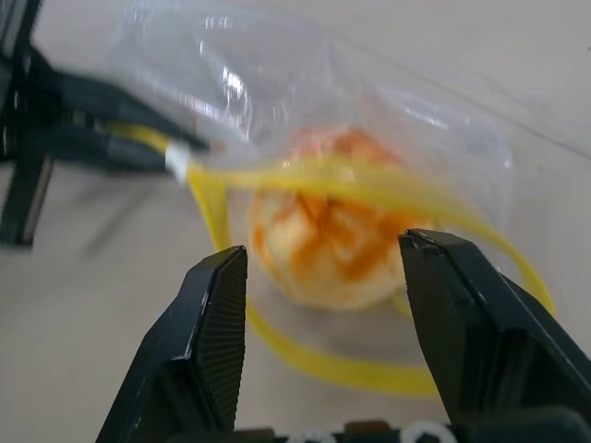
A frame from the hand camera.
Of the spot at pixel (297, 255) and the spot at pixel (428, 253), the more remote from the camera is the spot at pixel (297, 255).
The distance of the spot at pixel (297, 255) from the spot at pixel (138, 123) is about 106 millimetres.
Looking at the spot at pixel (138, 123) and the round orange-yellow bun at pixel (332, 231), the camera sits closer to the round orange-yellow bun at pixel (332, 231).
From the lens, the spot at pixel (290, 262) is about 128 millimetres away.
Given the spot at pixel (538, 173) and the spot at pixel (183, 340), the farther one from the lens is the spot at pixel (538, 173).
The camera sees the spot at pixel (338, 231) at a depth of 123 millimetres.
